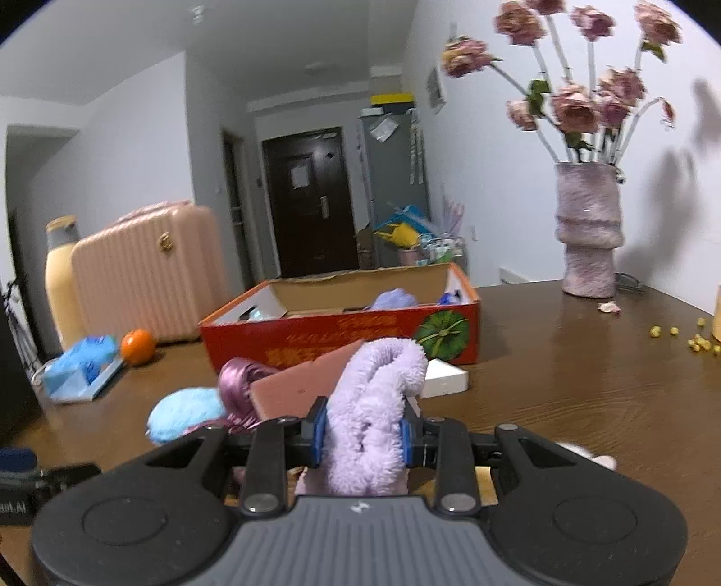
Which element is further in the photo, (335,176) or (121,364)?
(335,176)

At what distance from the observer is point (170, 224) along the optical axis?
464 millimetres

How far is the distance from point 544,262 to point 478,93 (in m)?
0.916

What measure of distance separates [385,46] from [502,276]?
108.19 inches

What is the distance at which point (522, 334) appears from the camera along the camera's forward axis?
0.409 metres

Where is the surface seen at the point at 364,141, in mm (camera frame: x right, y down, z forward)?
(28, -1675, 2734)

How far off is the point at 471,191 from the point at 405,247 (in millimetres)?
964

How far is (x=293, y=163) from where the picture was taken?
438.6 cm

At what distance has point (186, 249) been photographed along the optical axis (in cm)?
48.4

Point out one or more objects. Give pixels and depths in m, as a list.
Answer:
- fluffy purple scrunchie [374,397]: 0.124 m
- open red cardboard box [338,329]: 0.356 m

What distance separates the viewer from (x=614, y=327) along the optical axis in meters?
0.379

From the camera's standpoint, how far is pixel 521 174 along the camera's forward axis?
1106 mm

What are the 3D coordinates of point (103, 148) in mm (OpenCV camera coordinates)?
(-2469, -1691, 2149)

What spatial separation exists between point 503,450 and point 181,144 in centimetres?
309.7

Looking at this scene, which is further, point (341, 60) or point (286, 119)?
point (286, 119)

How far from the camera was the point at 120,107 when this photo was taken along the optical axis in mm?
2030

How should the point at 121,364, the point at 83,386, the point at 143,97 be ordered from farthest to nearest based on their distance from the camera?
1. the point at 143,97
2. the point at 121,364
3. the point at 83,386

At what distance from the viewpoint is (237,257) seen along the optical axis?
11.408 ft
